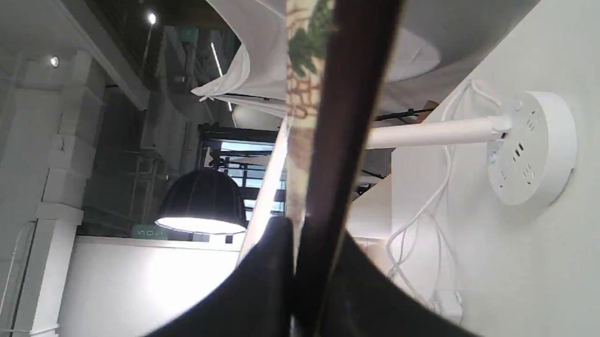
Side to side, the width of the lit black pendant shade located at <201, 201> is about 66.2 cm.
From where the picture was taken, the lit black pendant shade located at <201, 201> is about 355.7 cm away.
